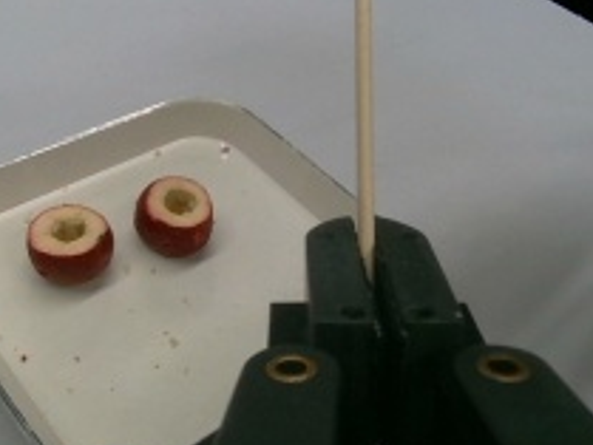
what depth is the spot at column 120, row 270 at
23.2 centimetres.

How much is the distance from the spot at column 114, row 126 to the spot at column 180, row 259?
6.7 centimetres.

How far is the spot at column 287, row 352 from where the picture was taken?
7.4 centimetres.

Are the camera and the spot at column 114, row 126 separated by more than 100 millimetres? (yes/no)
Yes.

